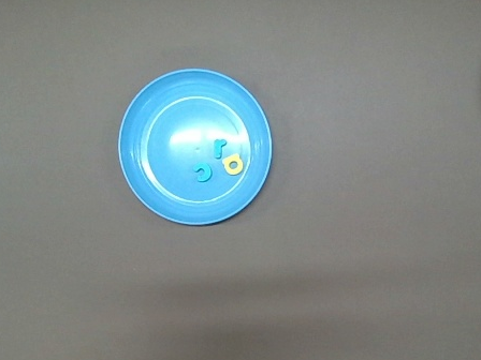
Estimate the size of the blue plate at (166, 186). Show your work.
Real span ≈ 19.7 cm
Edges: (195, 69), (195, 224)
Span in the image = 224 − 69 = 155 px
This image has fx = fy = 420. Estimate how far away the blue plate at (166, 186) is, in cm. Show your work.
Depth = focal length × real span / span in the image = 420 × 19.7 / 155 = 53.4 cm
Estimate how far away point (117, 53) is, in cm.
53.6
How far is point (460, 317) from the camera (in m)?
0.590
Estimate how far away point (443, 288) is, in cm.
58.4
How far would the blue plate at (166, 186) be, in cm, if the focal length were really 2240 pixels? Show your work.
Depth = focal length × real span / span in the image = 2240 × 19.7 / 155 = 284.7 cm
